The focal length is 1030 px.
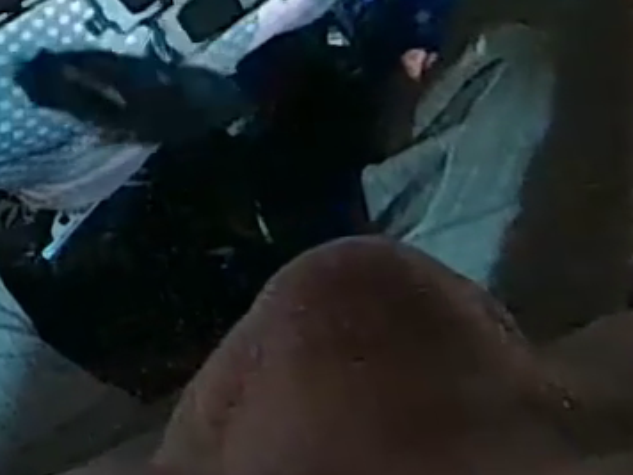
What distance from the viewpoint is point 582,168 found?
439mm

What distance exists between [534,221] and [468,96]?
6.8 centimetres

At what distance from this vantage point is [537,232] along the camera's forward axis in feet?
1.52

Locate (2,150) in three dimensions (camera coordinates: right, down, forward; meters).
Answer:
(-0.097, -0.027, 0.311)

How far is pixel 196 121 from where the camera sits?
1.01m

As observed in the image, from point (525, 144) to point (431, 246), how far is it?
7.1 centimetres

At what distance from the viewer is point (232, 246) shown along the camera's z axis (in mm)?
1056

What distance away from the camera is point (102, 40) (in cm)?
30.9

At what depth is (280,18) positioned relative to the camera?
0.33 meters

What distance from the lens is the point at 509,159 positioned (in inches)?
18.38

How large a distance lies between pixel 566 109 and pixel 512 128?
0.03m

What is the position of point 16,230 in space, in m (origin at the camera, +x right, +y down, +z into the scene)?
(-0.285, -0.006, 0.962)

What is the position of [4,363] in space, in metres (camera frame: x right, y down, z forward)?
(-0.137, 0.056, 0.448)

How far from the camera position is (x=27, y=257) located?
0.97m

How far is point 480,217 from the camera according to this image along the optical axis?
482 mm
